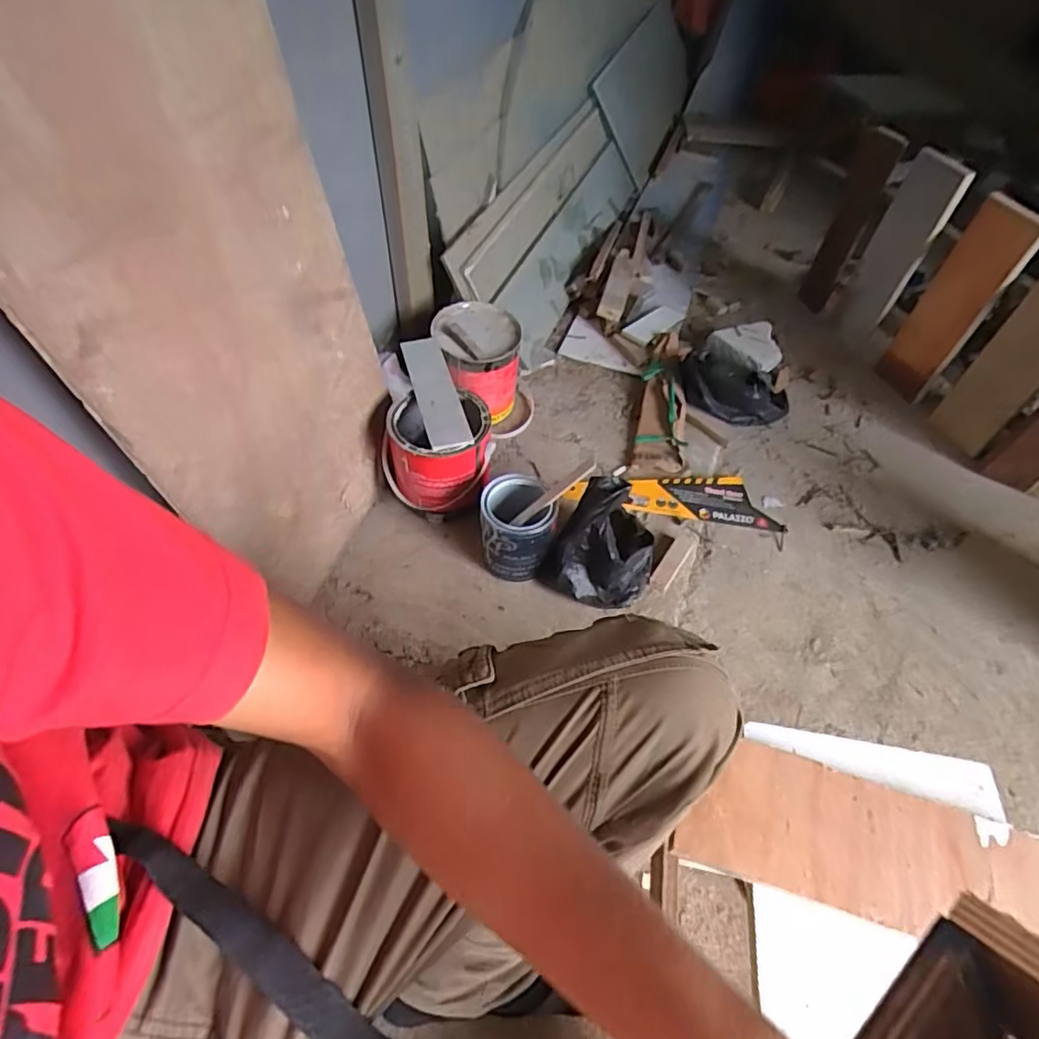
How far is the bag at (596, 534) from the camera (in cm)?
86.2
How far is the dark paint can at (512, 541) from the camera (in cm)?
87.5
